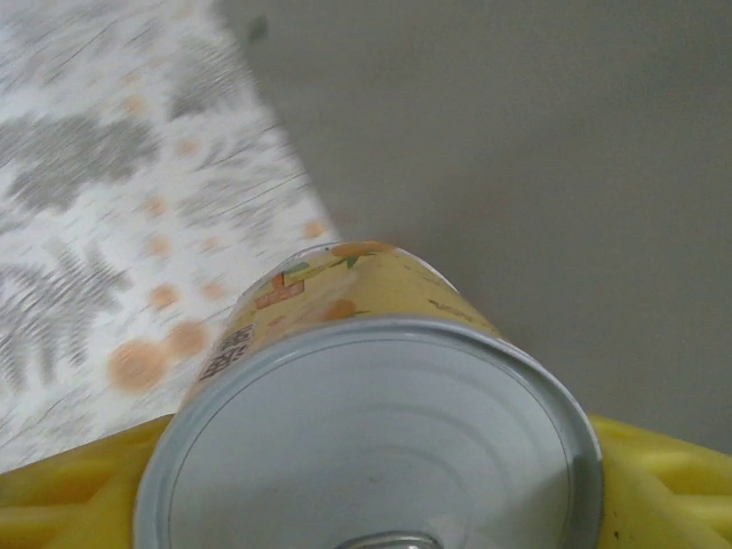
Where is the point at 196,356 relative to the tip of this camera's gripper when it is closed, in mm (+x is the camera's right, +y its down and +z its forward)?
(-140, 30, 260)

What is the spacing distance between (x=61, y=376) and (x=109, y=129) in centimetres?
20.7

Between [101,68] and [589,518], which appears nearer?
[589,518]

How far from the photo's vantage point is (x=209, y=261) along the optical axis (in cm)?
37.5

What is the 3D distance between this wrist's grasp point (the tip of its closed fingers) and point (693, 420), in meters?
0.137

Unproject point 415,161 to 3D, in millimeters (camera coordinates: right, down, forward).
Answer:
(25, -63, 248)

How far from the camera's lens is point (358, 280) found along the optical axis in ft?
0.265

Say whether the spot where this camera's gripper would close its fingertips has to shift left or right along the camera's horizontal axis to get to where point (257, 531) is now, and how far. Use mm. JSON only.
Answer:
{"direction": "left", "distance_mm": 19}

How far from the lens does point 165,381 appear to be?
1.124ft

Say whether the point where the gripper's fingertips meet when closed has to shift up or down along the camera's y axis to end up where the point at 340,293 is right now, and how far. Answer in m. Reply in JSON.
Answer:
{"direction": "up", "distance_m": 0.031}

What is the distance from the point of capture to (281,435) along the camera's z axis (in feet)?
0.210

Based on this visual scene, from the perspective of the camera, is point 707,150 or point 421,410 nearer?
point 421,410

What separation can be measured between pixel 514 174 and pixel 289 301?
14.2cm

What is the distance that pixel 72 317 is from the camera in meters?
0.335

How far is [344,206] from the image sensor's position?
0.360 m

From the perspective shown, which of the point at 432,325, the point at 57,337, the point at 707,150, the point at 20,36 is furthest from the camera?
the point at 20,36

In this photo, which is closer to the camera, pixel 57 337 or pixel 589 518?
pixel 589 518

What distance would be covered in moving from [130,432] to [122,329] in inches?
11.65

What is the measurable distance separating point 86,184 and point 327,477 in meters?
0.387

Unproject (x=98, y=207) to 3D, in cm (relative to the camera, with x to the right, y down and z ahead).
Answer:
(-22.1, -5.5, 36.1)

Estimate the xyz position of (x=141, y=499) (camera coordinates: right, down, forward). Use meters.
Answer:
(-0.034, 0.033, 0.065)

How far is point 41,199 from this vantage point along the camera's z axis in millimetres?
350

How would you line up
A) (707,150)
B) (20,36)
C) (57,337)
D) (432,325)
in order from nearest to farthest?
(432,325), (707,150), (57,337), (20,36)

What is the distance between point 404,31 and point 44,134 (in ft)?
1.056

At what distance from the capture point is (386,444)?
0.066m

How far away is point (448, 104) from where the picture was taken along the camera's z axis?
0.205m

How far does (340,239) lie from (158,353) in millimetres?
176
